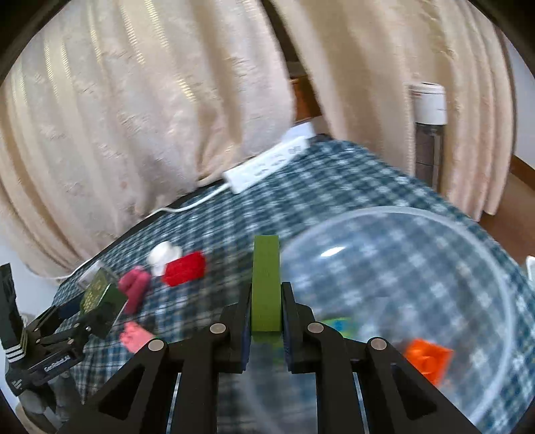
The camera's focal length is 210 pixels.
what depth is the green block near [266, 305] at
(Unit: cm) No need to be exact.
Approx. 10 cm.
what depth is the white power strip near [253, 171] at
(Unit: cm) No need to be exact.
Approx. 38 cm.
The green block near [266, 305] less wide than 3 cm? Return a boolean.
True
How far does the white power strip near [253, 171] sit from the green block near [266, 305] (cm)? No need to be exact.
Approx. 33 cm.
